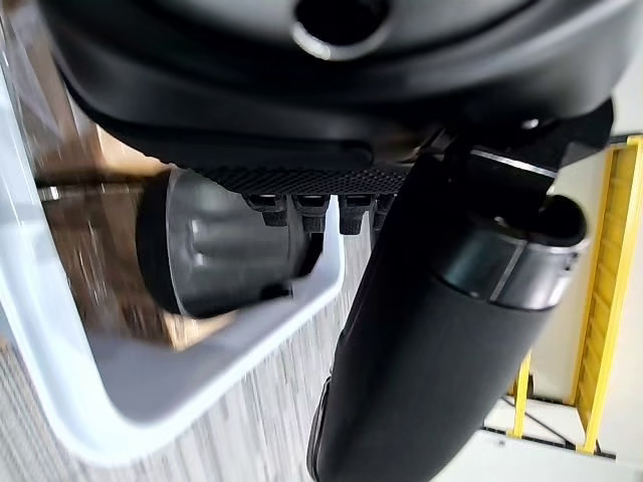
Q1. Guess how far the spot at (95, 380) is from the lens. Use inches. Format: JSON
A1. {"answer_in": 7.5}

Q2. Along the camera's depth axis, how much farther is the spot at (239, 232) than the spot at (414, 432) in inches? Format: JSON
A2. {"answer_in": 10.3}

Q3. How far is the spot at (99, 236) from me, looking through this camera in inches? Format: JSON
A3. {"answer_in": 10.8}

Q4. what is distance of the spot at (215, 61) to the camera
Use inches. Format: JSON
A4. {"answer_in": 1.8}

Q5. What's the distance to the spot at (293, 191) from the camera position in inches? Format: JSON
A5. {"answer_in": 4.1}

Q6. Tell me if the spot at (367, 45) is nearer to the camera than 1 inch. Format: JSON
A6. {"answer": false}

